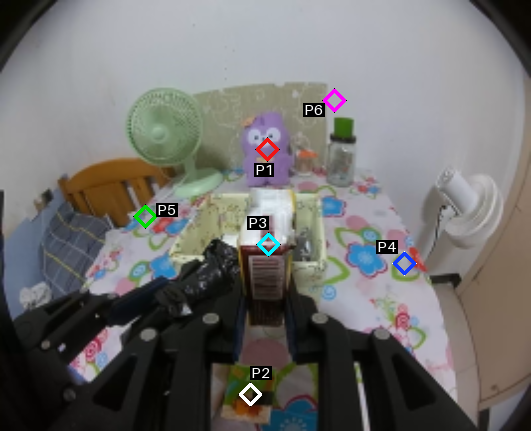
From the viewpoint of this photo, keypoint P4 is 30.3cm away.
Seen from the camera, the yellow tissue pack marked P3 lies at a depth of 7.4cm.
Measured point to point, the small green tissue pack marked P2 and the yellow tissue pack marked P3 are 19.4cm apart.
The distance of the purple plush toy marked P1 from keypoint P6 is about 26.6cm.
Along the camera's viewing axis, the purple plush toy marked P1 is 52.0cm out.
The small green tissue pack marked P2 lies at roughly 16.3cm from the camera.
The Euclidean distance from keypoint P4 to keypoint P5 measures 63.0cm.
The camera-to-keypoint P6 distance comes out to 49.8cm.
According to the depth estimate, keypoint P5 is 50.5cm from the camera.
